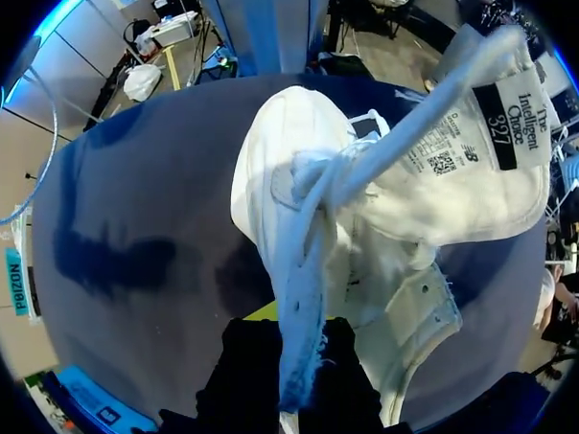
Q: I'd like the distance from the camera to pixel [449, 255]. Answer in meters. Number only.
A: 0.202
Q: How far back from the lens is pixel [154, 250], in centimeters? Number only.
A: 21.7
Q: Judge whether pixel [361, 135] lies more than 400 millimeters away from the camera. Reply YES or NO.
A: NO
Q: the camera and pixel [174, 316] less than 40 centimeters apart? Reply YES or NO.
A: YES
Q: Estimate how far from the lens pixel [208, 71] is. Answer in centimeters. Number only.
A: 72.5
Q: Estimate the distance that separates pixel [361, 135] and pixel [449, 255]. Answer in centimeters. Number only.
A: 19.3
